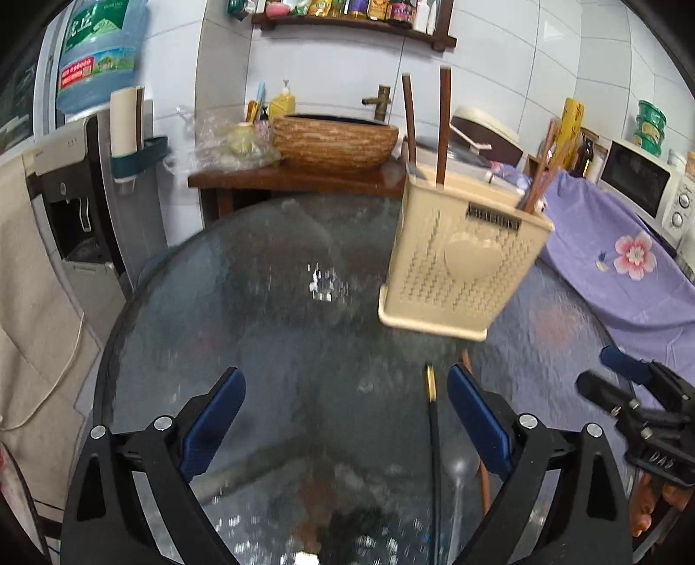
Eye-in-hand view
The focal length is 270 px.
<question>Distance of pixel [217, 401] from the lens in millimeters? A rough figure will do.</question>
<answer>82</answer>
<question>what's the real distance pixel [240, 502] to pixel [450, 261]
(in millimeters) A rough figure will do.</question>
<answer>257</answer>
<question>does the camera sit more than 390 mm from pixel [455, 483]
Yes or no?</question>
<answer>no</answer>
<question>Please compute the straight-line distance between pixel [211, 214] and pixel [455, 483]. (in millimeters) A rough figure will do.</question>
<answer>906</answer>
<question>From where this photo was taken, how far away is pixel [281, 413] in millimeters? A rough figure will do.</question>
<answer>194</answer>
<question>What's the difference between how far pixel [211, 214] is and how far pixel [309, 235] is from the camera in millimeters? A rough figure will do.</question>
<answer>360</answer>
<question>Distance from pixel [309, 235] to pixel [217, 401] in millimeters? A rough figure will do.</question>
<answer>351</answer>
